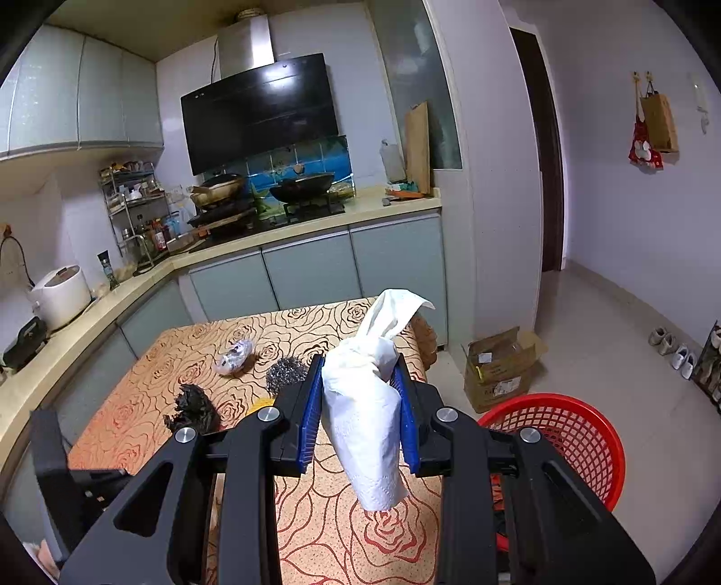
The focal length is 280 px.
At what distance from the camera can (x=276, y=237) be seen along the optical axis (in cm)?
105.7

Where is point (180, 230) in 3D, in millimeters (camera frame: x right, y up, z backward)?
(-1034, 379, -1345)

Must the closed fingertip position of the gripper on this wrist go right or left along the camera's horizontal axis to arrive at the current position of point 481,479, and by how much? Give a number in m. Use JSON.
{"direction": "right", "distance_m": 0.027}

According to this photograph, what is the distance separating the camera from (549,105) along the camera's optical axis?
1.350 m

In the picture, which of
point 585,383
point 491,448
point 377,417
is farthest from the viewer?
point 585,383

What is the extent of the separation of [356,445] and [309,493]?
0.217 metres

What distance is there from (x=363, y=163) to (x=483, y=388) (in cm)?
131.4

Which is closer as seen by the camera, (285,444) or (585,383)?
(285,444)

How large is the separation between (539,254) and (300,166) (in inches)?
44.05

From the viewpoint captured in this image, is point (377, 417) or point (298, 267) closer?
point (377, 417)

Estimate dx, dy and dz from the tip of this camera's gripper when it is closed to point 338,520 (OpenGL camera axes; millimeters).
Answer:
(-20, -179, -71)

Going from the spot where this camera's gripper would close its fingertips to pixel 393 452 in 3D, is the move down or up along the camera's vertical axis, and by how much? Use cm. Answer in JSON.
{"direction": "down", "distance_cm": 1.9}

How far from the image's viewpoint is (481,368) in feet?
3.009

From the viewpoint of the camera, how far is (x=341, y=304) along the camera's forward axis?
60.1cm

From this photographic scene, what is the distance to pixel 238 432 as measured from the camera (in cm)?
6.5

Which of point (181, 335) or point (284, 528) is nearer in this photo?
point (284, 528)

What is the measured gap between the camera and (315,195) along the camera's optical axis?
1249mm

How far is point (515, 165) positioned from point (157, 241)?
5.516ft

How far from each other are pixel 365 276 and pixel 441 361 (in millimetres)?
603

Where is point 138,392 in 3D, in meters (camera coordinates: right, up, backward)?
(-0.454, -0.200, -0.413)

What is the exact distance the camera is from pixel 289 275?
112.1 cm

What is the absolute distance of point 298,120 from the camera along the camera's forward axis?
1236 millimetres

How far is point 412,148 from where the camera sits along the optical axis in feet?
3.586

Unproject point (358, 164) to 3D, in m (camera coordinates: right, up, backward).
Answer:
(0.001, 0.754, -1.471)

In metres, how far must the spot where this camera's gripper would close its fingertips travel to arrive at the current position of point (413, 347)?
0.311

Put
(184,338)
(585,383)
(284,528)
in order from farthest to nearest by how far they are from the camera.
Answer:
(585,383) → (184,338) → (284,528)

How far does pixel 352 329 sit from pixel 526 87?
3.261 ft
